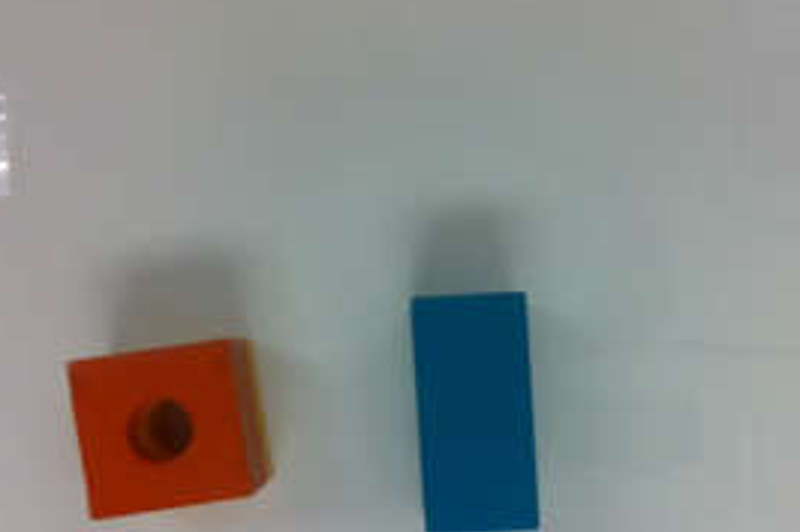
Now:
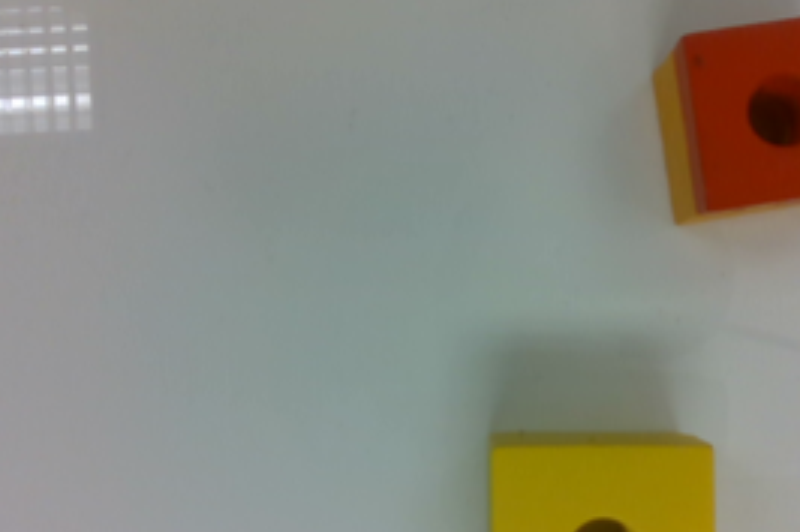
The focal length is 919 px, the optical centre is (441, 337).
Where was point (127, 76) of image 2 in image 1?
out of view
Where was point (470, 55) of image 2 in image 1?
out of view
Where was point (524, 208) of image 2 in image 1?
out of view
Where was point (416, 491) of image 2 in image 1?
out of view
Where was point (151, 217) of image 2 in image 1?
out of view
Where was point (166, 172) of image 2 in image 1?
out of view
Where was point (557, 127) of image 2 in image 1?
[18, 411]
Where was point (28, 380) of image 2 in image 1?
out of view
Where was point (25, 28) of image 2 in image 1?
out of view
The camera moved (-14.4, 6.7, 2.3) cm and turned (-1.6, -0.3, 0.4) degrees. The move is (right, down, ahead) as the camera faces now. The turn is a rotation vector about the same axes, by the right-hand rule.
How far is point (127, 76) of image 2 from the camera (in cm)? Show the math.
In image 1: out of view, so can't triangulate
Depth by eye ≈ 23.4 cm
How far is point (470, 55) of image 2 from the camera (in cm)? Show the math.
In image 1: out of view, so can't triangulate
Depth by eye ≈ 23.4 cm
